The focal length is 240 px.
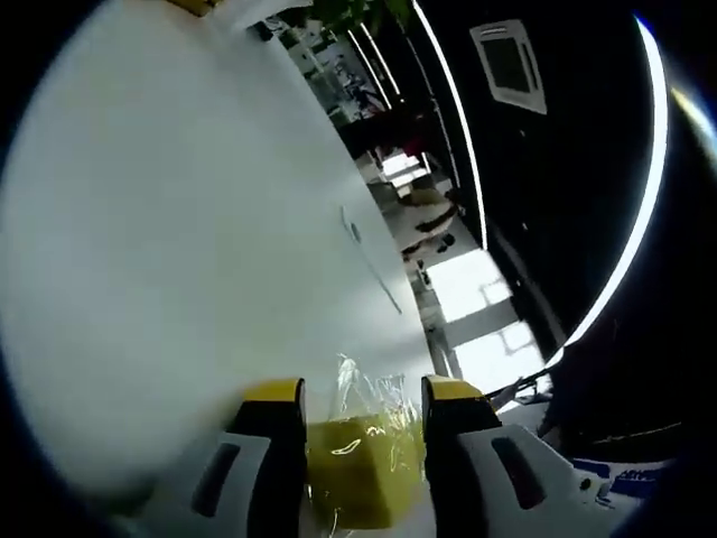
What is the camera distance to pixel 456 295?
205.88 inches

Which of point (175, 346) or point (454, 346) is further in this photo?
point (454, 346)

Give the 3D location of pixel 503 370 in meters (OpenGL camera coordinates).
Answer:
(2.866, -2.066, -3.897)

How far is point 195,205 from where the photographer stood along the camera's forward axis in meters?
0.099

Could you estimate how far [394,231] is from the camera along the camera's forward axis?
7.176 feet

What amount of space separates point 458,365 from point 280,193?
5041 mm

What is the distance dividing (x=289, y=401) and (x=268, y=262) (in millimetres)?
96

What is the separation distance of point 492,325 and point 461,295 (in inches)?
41.64

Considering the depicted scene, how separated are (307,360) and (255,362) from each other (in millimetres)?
48

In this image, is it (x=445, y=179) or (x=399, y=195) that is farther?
(x=445, y=179)

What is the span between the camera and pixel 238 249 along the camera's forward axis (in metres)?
0.124

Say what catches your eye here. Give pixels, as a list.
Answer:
- square block [359, 476]

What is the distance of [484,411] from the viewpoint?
0.066 metres

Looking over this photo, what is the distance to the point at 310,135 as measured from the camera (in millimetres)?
389

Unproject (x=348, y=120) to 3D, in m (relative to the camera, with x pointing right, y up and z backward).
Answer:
(-0.179, 1.898, -2.609)

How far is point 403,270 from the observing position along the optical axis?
103.9cm

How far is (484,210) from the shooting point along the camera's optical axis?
4.640 metres

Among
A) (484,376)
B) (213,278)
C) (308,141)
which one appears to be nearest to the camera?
(213,278)
